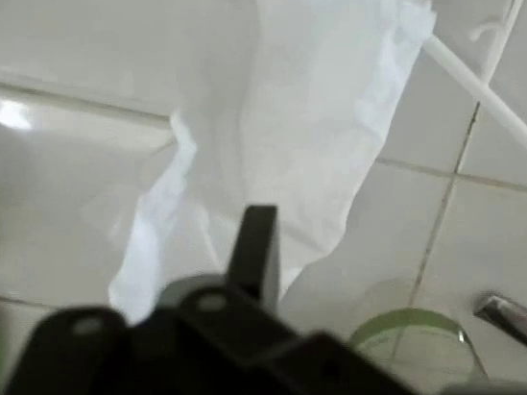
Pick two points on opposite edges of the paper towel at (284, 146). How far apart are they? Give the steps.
Real span ≈ 8.8 cm
Opposite edges: (176, 100), (363, 181)
Span in pixels = √((363 - 176)² + (181 - 100)²) = 204 px
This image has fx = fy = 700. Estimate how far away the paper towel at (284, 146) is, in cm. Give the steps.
Distance from the camera = focal length × real span / span in pixels = 700 × 8.8 / 204 = 30.2 cm
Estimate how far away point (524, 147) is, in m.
0.32
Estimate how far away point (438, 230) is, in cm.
33.4
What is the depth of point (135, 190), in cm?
32.0
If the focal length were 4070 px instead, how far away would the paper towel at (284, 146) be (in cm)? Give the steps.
Distance from the camera = focal length × real span / span in pixels = 4070 × 8.8 / 204 = 175.6 cm
